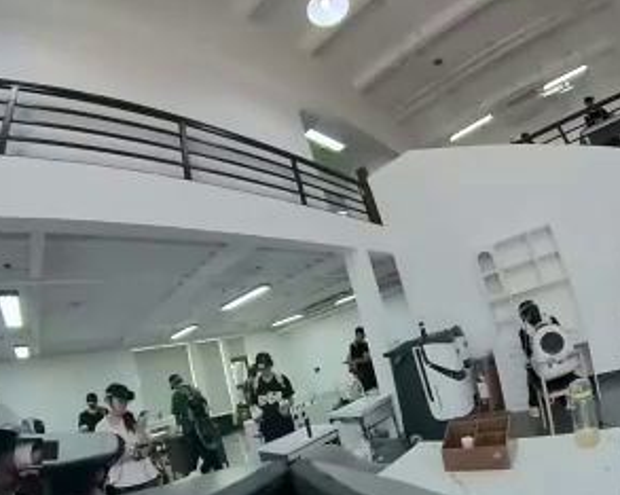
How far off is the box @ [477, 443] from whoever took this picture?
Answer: Roughly 0.745 metres.
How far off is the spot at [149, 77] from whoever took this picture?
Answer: Roughly 3.021 metres.
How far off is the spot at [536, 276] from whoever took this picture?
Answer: Roughly 3.191 metres.
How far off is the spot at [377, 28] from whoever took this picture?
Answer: Roughly 5.375 metres.
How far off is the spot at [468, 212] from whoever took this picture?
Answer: Roughly 3.847 metres.
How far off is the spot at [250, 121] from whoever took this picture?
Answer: Roughly 3.902 metres.
